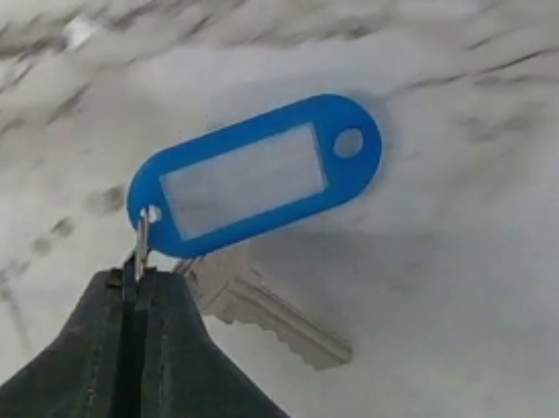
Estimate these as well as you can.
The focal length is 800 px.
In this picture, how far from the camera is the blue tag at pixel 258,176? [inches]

6.1 inches from the camera.

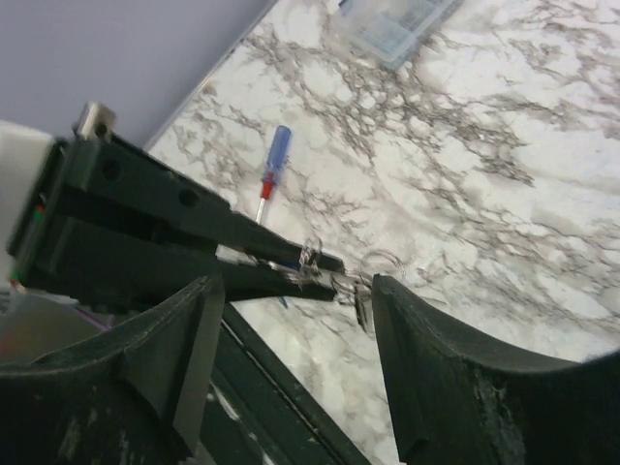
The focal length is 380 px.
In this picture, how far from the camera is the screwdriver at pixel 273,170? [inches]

22.7 inches from the camera.

